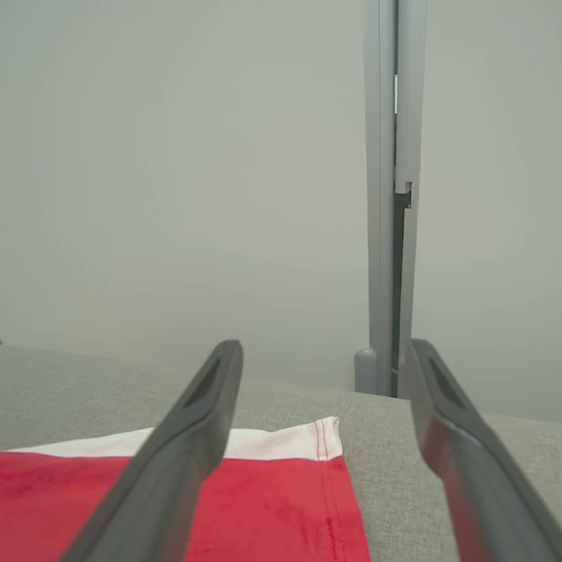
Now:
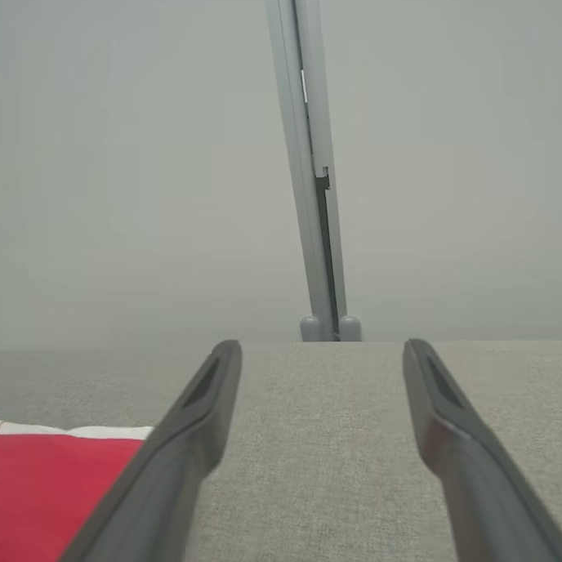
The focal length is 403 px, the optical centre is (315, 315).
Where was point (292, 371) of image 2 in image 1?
[349, 443]
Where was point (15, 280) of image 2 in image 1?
[67, 270]
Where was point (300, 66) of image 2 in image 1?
[394, 70]
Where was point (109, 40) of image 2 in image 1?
[187, 26]
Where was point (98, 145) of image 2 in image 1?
[163, 139]
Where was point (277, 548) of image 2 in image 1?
out of view
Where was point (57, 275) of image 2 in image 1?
[108, 270]
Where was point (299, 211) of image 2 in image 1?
[370, 231]
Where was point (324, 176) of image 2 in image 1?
[406, 192]
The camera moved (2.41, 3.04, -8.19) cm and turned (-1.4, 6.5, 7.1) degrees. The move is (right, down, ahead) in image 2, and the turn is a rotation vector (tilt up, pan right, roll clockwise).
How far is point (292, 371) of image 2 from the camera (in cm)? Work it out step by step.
Match in image 1: (349, 443)
Lens distortion: small
Without the rotation = (349, 443) rotated by (1.4, -6.5, -7.1) degrees = (318, 429)
Parallax in y = 429 - 371 = 58 px
Pixels from centre = 429 - 315 = 114 px
Depth = (focal length * move down - pixels from centre * move ahead) / parallax = (403 * 3.04 - 114 * (-8.19)) / 58 = (1225.12 - (-933.66)) / 58 = 2158.78 / 58 = 37.2 cm
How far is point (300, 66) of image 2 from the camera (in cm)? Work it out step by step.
Match in image 1: (394, 70)
Lens distortion: small
Without the rotation = (394, 70) rotated by (1.4, -6.5, -7.1) degrees = (317, 54)
Parallax in x = 317 - 300 = 17 px
Pixels from centre = 317 - 315 = 2 px
Depth = (focal length * move right - pixels from centre * move ahead) / parallax = (403 * 2.41 - 2 * (-8.19)) / 17 = (971.23 - (-16.38)) / 17 = 987.61 / 17 = 58.1 cm
